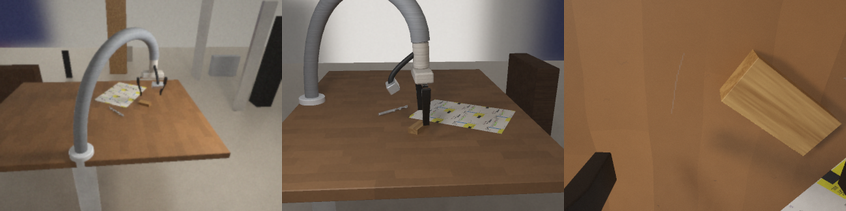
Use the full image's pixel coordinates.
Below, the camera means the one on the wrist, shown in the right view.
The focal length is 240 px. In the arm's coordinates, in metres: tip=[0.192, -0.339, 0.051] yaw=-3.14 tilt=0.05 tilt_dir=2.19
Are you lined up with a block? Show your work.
Block: pixel (777, 104)
Spot straight below the gripper: (720, 112)
Error right in the picture ≈ 0.030 m
Error up in the picture ≈ 0.014 m
Picture right, in the arm's axes = (cos(yaw), sin(yaw)) = (cos(-3.14), sin(-3.14)) = (-1.000, -0.002)
Picture up, in the arm's axes = (-sin(yaw), cos(yaw)) = (0.002, -1.000)
Move = error right · picture right + error up · picture up = 0.030 · (-1.000, -0.002) + 0.014 · (0.002, -1.000) = (-0.030, -0.014) m
Target = tip + move = (0.192, -0.339) + (-0.030, -0.014) = (0.162, -0.353) m
Length of the move = √((-0.030)² + (-0.014)²) = 0.033 m
Lined up (within 0.02 m)? 0.033 ≥ 0.02, so no
